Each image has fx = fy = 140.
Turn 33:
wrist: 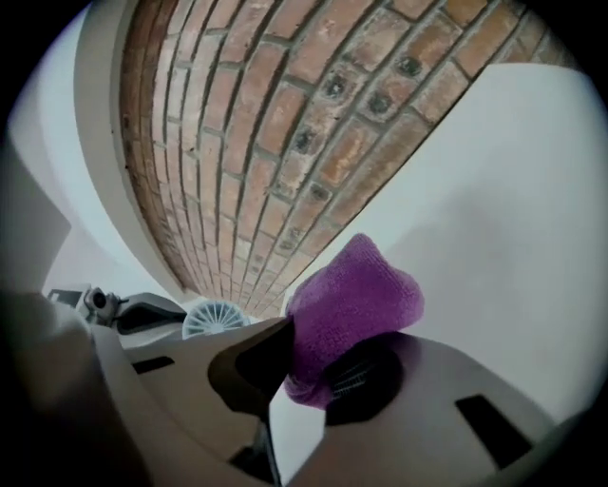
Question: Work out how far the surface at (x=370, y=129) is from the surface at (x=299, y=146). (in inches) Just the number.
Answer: 4.5

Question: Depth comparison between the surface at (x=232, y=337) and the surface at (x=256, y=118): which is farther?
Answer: surface at (x=256, y=118)

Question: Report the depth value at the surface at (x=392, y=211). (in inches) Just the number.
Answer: 7.6

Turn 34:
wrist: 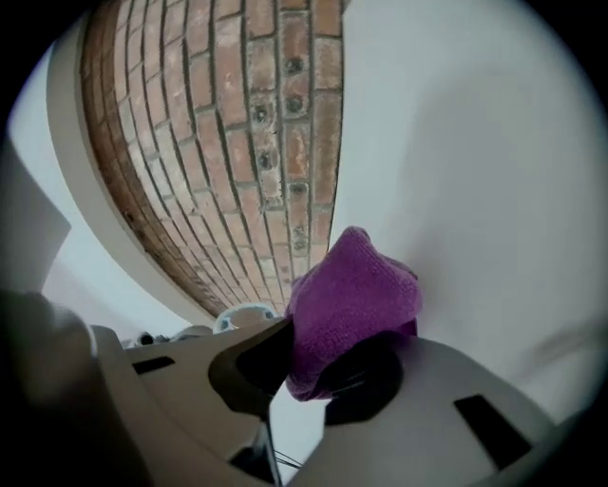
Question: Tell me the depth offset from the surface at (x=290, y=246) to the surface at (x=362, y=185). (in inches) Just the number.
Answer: -9.2

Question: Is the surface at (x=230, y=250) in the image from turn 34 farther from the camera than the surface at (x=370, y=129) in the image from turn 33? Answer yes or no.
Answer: yes

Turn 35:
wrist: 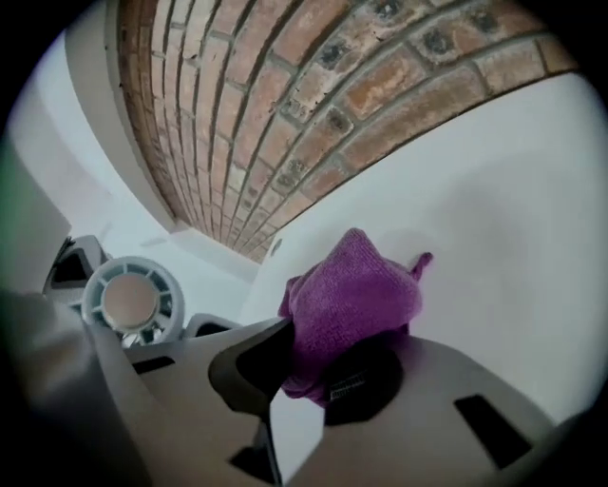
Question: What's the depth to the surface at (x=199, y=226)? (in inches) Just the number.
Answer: 37.5

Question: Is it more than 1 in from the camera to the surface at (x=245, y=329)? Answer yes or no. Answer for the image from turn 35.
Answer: yes

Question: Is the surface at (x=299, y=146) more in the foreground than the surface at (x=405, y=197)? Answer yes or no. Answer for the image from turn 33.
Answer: no

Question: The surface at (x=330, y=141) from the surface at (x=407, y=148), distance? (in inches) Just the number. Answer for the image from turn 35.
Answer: 4.7

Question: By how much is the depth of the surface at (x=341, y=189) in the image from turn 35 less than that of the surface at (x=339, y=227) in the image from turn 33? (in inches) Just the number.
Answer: 1.6

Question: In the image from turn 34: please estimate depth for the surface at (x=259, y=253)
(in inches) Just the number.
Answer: 17.9

